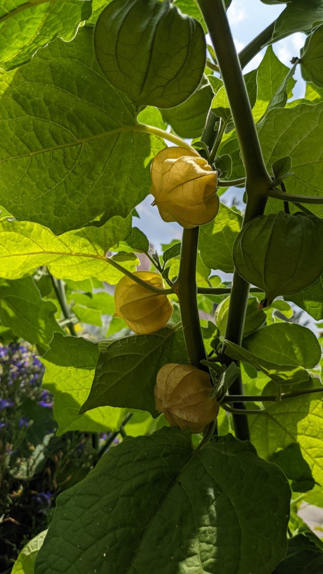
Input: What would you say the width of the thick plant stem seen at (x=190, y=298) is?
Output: roughly 0.9 centimetres
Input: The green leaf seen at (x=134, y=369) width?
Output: roughly 4.7 centimetres
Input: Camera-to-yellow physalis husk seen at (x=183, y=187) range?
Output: roughly 33.2 centimetres
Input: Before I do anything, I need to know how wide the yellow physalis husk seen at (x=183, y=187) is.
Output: roughly 3.2 centimetres
